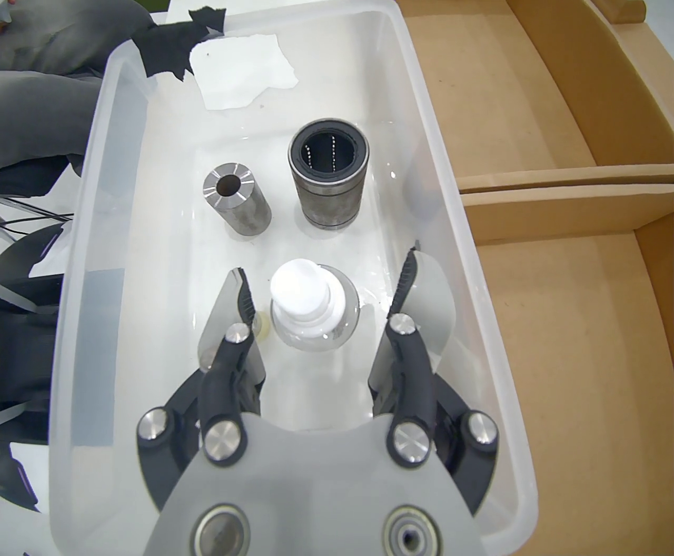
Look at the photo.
Input: Which is nearer to the camera, would you say: point x=93, y=124 or the plain white paper scrap @ x=243, y=70?
Output: Point x=93, y=124
Input: Which is farther out, point x=296, y=194 or point x=129, y=158?
Output: Point x=296, y=194
Input: Depth of point x=587, y=87 minus depth of point x=542, y=354?
Output: 1.2 inches
Input: What is the depth value of point x=536, y=35?
Output: 9.9 inches
Input: Estimate depth: point x=246, y=471.
Output: 2.1 inches
